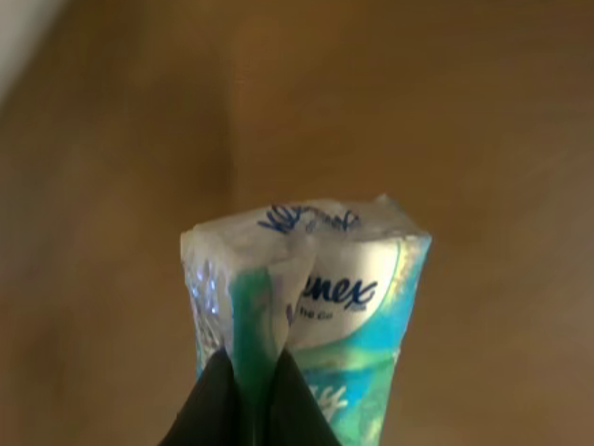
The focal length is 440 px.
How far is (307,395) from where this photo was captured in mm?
74

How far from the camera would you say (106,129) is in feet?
0.908

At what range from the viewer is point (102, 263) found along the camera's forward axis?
0.970 feet

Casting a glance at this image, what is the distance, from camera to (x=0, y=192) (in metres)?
0.317

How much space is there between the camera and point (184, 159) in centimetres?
26.2

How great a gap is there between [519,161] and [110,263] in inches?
9.84

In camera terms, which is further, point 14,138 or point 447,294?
point 14,138

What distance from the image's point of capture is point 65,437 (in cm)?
33.9

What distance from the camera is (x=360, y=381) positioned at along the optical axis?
12.1cm

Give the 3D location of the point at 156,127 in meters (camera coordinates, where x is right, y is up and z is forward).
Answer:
(-0.087, 0.060, 0.265)

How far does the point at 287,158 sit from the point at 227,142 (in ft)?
0.124

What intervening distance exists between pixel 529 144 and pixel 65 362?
0.337m

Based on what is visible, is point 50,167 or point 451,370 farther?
point 50,167

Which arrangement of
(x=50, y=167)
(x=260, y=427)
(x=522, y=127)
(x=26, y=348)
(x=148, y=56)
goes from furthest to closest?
(x=26, y=348), (x=50, y=167), (x=148, y=56), (x=522, y=127), (x=260, y=427)

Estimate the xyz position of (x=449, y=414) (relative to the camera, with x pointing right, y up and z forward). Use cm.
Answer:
(7.8, -9.9, 23.9)

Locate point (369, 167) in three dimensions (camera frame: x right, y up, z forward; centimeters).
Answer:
(3.6, 2.8, 23.0)

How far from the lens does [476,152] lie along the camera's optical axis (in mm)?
214

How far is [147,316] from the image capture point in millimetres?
291

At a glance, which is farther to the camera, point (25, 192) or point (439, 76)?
point (25, 192)

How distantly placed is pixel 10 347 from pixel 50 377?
48 mm

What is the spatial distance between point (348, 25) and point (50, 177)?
22.6cm

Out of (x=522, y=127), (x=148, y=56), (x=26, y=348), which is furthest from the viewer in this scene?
(x=26, y=348)

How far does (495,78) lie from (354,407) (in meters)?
0.160
